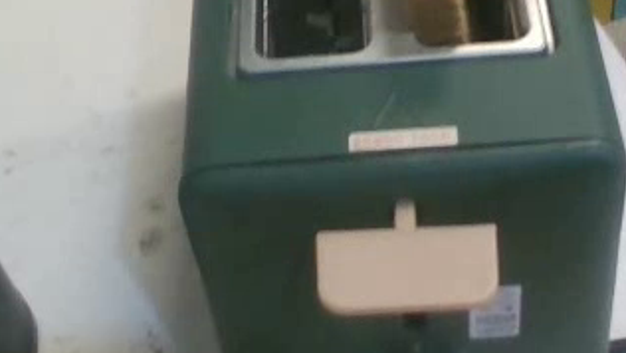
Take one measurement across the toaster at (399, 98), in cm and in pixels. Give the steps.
True size ≈ 12.1 cm
Edges: (188, 105), (611, 91)
Size in the image = √((611 - 188)² + (105 - 91)²) = 423 px
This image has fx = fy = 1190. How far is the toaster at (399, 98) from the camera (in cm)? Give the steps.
Depth = focal length · true size / size in the image = 1190 · 12.1 / 423 = 34.0 cm
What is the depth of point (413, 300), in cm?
31.4
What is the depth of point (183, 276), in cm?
50.0
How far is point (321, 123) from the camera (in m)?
0.334
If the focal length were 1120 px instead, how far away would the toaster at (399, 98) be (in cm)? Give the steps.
Depth = focal length · true size / size in the image = 1120 · 12.1 / 423 = 32.0 cm
